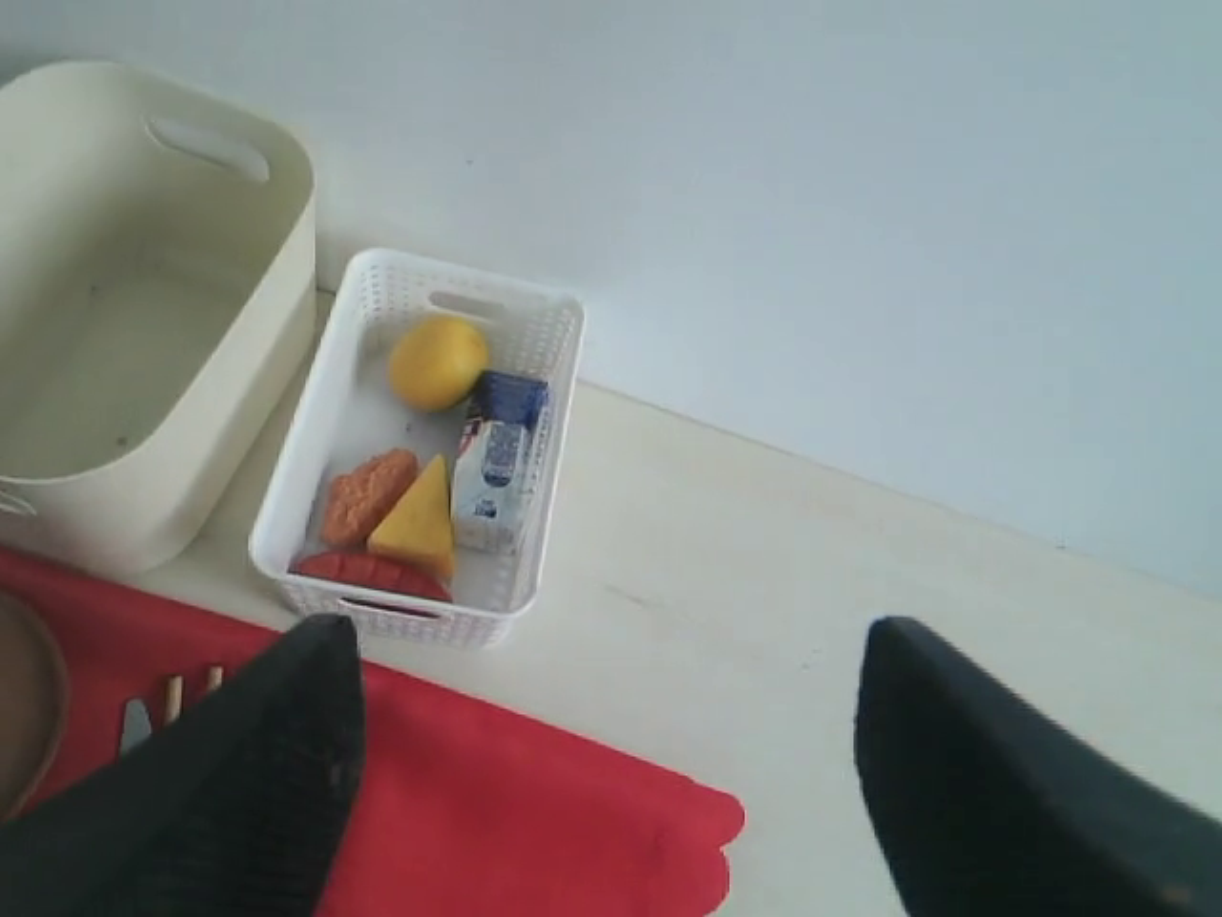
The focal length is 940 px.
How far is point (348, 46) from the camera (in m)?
0.48
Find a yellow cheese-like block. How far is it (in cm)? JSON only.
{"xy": [413, 533], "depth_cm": 54.4}
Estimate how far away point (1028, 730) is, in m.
0.09
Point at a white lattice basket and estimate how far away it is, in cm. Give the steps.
Location: (350, 419)
Edge pixels: (377, 633), (465, 267)
Apparent span = sqrt((465 - 377)**2 + (633 - 267)**2) = 376 px
Physical span ~ 22.5 cm
Depth = focal length * physical span / apparent span = 940 * 22.5 / 376 = 56.2 cm
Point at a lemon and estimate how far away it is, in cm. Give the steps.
Location: (440, 358)
Edge pixels: (402, 398), (474, 326)
Apparent span = sqrt((474 - 402)**2 + (398 - 326)**2) = 102 px
Physical span ~ 6.4 cm
Depth = focal length * physical span / apparent span = 940 * 6.4 / 102 = 59.0 cm
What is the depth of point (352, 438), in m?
0.60
